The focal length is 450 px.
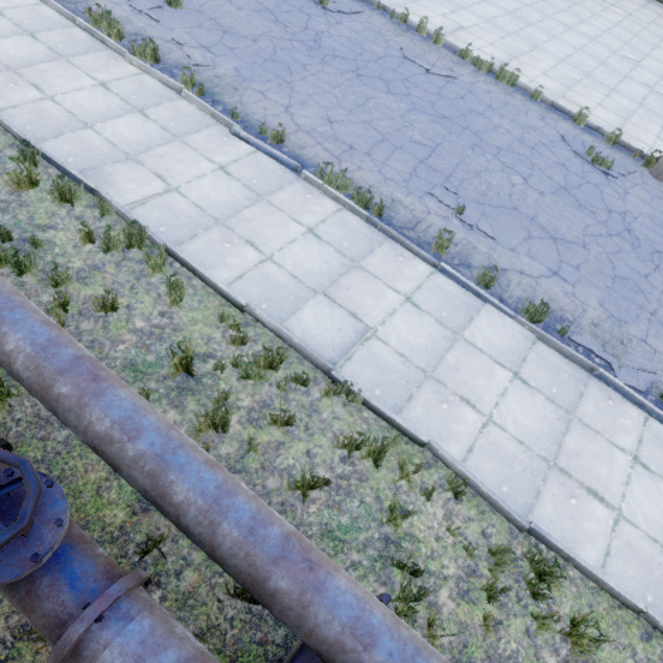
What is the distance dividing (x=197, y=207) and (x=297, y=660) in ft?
20.8

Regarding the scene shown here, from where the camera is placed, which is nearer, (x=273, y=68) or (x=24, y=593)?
(x=24, y=593)

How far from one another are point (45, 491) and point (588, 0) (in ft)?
95.5

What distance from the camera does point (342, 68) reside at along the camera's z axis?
1168 cm

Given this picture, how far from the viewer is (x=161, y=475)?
3.50 meters

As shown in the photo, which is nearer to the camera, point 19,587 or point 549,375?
point 19,587

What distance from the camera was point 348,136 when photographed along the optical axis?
9.78 m

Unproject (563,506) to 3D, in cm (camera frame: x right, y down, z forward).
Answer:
(294, 223, 547)

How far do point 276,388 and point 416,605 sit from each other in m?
2.88

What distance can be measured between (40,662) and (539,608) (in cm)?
478

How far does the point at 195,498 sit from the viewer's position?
3427 millimetres

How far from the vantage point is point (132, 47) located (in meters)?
9.55

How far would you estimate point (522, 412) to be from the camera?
6267 mm

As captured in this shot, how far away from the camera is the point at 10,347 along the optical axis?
3.93 metres

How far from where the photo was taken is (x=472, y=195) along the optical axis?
9.47m

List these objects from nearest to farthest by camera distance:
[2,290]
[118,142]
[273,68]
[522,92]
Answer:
[2,290] → [118,142] → [273,68] → [522,92]

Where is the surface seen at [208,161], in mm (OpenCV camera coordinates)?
(-2118, -2902, 8185)

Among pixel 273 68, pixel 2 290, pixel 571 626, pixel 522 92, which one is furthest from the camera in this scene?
pixel 522 92

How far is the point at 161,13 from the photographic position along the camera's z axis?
11.2 meters

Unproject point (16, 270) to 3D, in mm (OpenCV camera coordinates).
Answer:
(-3867, -718, 5766)

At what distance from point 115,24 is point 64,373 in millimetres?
9134

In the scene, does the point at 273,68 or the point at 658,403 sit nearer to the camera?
the point at 658,403

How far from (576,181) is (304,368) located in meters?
8.89
